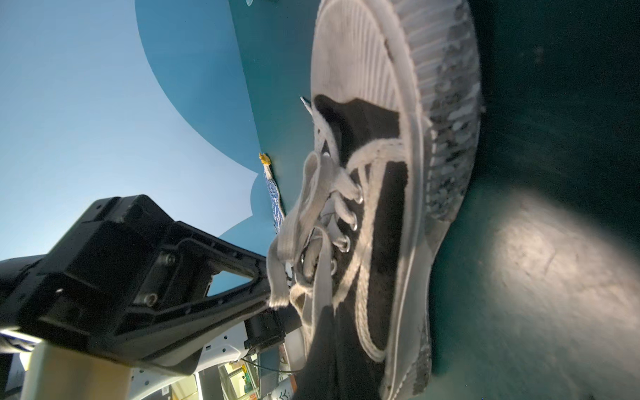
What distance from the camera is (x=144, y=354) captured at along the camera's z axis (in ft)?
0.45

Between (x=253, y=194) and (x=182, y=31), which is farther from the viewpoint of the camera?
(x=253, y=194)

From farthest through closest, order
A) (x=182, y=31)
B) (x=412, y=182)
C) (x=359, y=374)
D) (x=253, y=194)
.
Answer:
(x=253, y=194)
(x=182, y=31)
(x=412, y=182)
(x=359, y=374)

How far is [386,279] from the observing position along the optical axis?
10.9 centimetres

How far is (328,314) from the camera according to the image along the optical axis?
0.09 meters

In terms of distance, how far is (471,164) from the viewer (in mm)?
92

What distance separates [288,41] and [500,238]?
0.26 metres

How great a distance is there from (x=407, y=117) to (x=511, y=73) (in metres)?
0.04

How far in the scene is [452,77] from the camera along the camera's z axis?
0.07m

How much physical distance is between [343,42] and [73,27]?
0.70m

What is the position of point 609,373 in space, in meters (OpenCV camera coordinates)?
(0.092, 0.052, 0.077)

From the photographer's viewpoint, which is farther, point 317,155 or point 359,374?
point 317,155

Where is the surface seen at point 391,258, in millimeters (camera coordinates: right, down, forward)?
(31, 23, 103)

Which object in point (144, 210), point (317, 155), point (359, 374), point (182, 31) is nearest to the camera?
point (359, 374)

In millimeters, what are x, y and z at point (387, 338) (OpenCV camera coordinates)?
(35, 66, 127)

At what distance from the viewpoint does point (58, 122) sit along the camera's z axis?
0.54 meters

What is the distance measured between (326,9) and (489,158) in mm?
87

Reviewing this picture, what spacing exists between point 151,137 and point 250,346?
1.691 feet

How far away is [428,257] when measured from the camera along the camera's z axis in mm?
117

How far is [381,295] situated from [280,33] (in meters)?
0.28

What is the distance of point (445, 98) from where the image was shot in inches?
2.97

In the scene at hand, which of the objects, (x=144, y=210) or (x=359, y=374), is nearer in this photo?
(x=359, y=374)

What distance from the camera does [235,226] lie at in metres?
0.79
